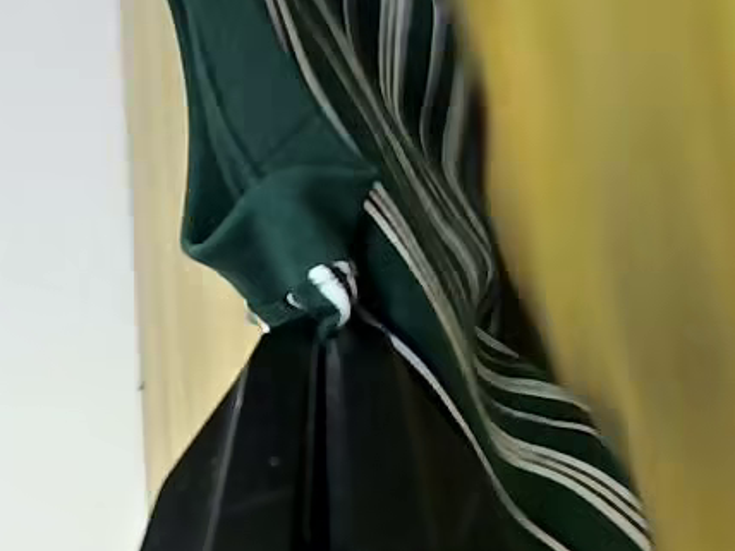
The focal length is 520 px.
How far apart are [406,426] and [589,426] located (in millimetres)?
97

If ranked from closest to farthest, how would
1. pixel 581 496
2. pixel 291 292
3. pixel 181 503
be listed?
pixel 181 503
pixel 291 292
pixel 581 496

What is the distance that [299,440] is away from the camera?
2.45 inches

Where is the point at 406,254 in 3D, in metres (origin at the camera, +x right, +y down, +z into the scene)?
(0.007, -0.004, 0.099)

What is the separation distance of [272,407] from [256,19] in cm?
9.3

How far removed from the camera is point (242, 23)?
0.387 feet

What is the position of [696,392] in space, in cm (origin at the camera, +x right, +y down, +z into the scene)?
(8.3, 3.0, 14.3)

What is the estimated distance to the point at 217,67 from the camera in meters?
0.116

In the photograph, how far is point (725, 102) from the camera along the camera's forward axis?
0.136m

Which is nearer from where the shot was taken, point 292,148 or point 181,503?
point 181,503

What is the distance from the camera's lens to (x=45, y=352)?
23.20 inches

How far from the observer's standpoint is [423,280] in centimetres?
9.9

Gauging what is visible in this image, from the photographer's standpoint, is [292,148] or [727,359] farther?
[727,359]

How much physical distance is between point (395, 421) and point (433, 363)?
0.098ft

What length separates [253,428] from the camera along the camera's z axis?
63 millimetres

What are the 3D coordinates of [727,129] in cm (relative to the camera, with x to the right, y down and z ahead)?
(8.6, -3.5, 13.7)

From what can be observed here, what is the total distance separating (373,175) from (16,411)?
655 mm

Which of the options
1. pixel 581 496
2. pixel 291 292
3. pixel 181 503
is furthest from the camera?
pixel 581 496

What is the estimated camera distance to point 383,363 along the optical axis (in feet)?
0.243

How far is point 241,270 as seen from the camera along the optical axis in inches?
3.99

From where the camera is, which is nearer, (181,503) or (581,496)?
(181,503)

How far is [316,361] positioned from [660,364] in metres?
0.113
